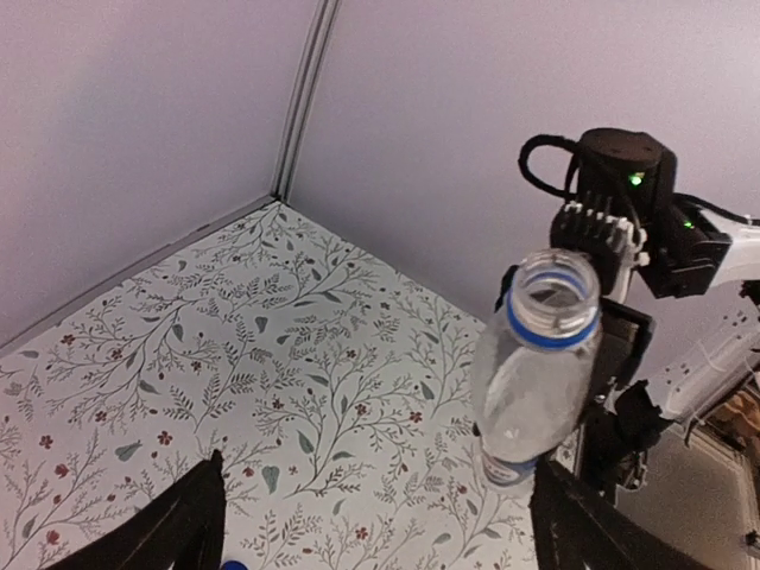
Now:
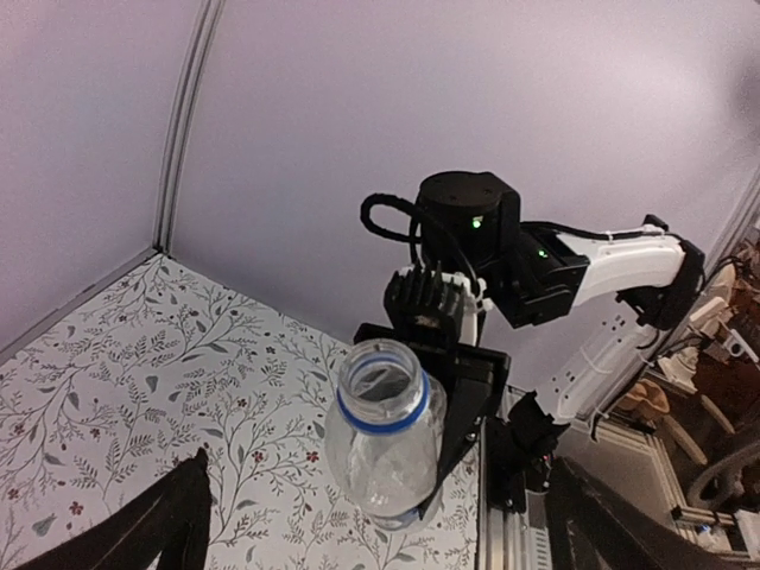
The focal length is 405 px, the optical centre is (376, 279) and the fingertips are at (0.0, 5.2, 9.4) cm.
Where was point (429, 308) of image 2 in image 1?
[597, 241]
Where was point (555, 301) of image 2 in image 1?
[699, 274]
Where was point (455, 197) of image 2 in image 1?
[616, 151]
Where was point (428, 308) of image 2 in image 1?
[595, 241]
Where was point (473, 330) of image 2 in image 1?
[623, 285]
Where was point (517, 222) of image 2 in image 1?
[670, 187]
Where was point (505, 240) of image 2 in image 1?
[658, 203]
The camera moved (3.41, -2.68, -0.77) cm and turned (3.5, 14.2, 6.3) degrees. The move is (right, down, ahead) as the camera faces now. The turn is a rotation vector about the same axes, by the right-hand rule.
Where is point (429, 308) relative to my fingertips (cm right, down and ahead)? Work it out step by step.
Match in image 1: (597, 241)
Lens distortion: too large to triangulate
Depth ≈ 19.1 cm
Right of the camera = (x - centre x) * depth / focal length = (429 - 376) * 19.1 / 405 = 2.5 cm
Down from the camera = (y - centre y) * depth / focal length = (308 - 279) * 19.1 / 405 = 1.4 cm
From the fingertips = (right, down, depth) - fingertips = (2.5, 1.4, 19.1) - (0.0, 5.2, 9.4) = (2.5, -3.8, 9.7) cm
Would the fingertips close on that exact spot? no
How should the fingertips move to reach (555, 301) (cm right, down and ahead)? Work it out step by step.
Match in image 1: (699, 274)
Lens distortion: too large to triangulate
Depth ≈ 30.4 cm
Right of the camera ≈ 14.3 cm
Down from the camera ≈ 1.7 cm
From the fingertips = (right, down, depth) - fingertips = (14.3, 1.7, 30.4) - (0.0, 5.2, 9.4) = (14.3, -3.5, 21.0) cm
Would the fingertips close on that exact spot? no
